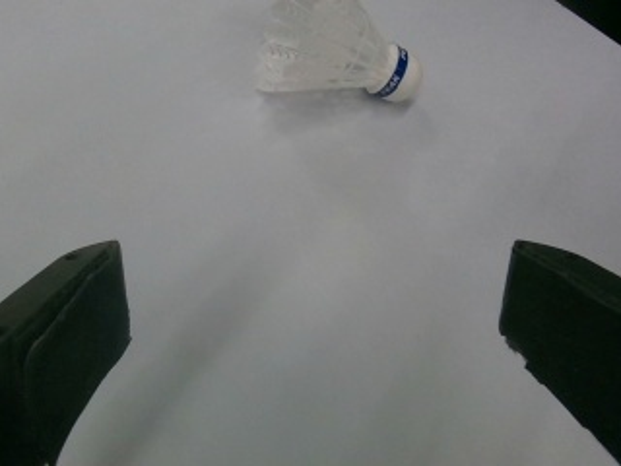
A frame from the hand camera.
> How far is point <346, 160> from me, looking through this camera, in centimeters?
20.9 cm
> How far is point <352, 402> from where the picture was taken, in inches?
6.3 in
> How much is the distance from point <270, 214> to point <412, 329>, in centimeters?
7.7 cm
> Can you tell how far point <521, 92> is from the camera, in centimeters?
26.5 cm
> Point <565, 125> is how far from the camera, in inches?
10.3 in
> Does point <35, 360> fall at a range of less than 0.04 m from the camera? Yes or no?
no
